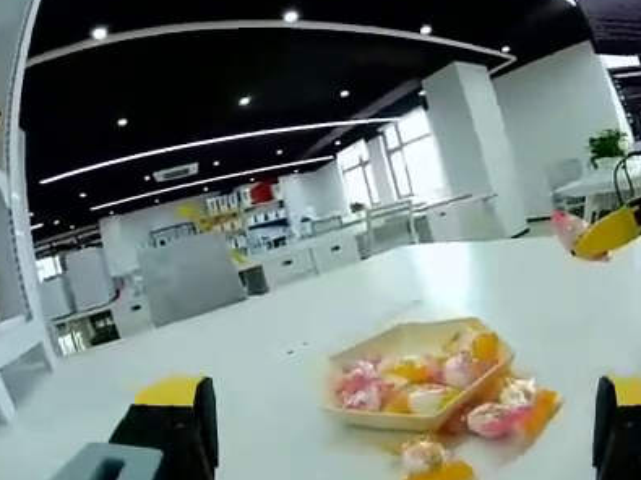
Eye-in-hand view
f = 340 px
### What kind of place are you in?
You are in a modern, office-like room with a black ceiling and white walls.

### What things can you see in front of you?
Wrapped candies, a shallow tray, a white table, shelves, a plant

### Tell me the distance from the camera to the point at (408, 339). Answer in a sentence.
The point at (408, 339) lies at roughly 16.9 inches from the camera.

### Distance of the point at pixel (427, 466) from the lens? Answer in a sentence.
From the lens, the point at pixel (427, 466) is about 7.5 inches away.

### Checking: how far is the bowl at pixel (437, 346) from my camera right now? Answer in a sentence.
Along the camera's viewing axis, the bowl at pixel (437, 346) is 15.8 inches out.

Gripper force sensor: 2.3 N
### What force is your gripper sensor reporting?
2.3 N

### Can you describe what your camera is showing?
A shallow, light-coloured tray of pink, orange and white wrapped candies sits on a white surface in a bright office-like room, with more candies lying beside it.

